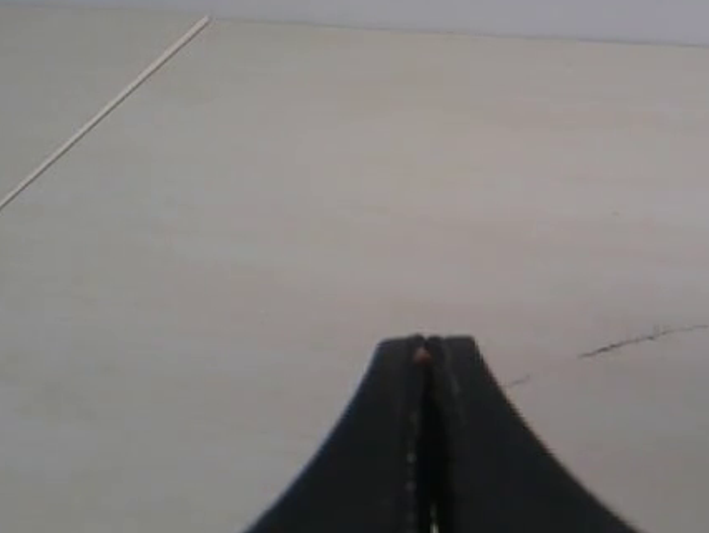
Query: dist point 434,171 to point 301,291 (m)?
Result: 0.135 m
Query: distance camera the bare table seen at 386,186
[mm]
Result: 503 mm
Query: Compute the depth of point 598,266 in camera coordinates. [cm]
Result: 43.2 cm
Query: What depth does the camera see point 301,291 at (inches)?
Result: 17.0 in
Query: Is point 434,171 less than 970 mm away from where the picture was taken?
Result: Yes
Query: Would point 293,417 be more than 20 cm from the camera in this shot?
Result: Yes
